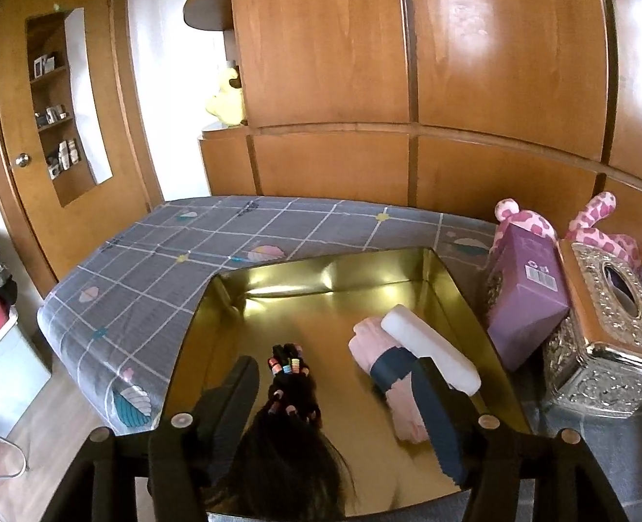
Prompt: Find the depth of the point at (564, 146).
(A) 0.192 m (B) 0.052 m (C) 0.100 m (D) 0.369 m
Response: D

Prompt: Find the depth of the point at (101, 121).
(A) 1.744 m (B) 1.244 m
Response: B

Prompt: Find the depth of the point at (446, 118).
(A) 0.060 m (B) 0.118 m (C) 0.233 m (D) 0.458 m
Response: D

Prompt: Find the depth of the point at (456, 465).
(A) 0.098 m (B) 0.059 m
Response: B

